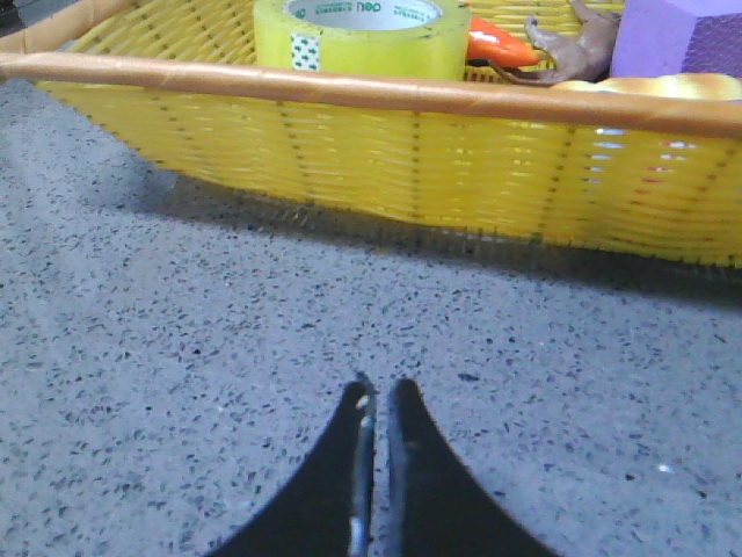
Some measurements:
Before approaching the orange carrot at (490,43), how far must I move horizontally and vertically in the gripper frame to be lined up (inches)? 2.8 inches to the right; 3.0 inches up.
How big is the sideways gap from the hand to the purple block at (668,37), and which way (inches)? 5.8 inches to the right.
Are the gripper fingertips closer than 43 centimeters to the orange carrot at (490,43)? Yes.
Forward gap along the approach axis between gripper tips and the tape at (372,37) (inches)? 6.8 inches.
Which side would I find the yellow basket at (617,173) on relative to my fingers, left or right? Right.
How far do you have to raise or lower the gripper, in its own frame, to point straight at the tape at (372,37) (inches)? 3.0 inches up.
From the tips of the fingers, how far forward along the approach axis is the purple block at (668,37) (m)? 0.205 meters.
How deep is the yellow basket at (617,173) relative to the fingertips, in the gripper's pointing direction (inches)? 2.9 inches.
